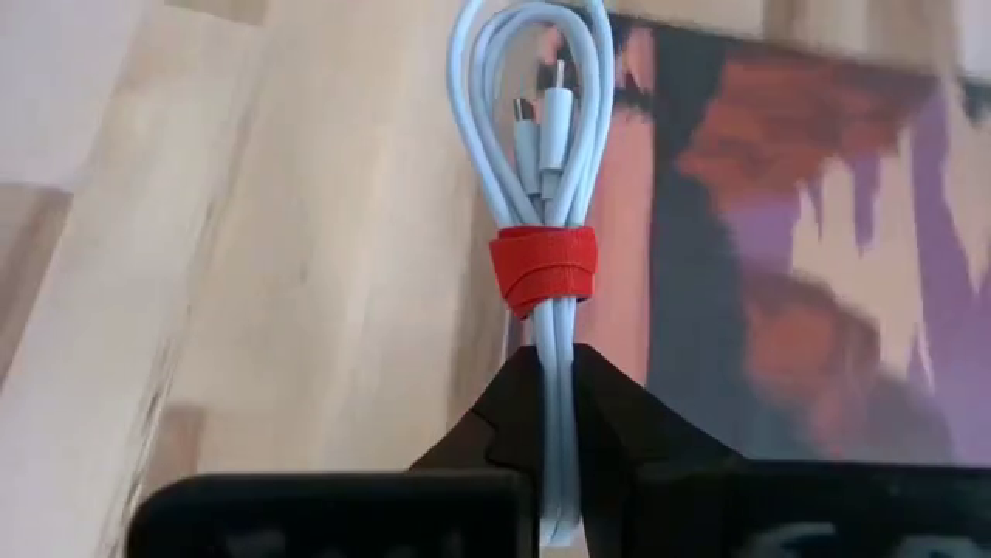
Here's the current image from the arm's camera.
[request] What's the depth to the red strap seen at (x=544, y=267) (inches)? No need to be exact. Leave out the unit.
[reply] 4
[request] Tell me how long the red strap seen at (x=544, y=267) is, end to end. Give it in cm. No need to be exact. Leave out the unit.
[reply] 2
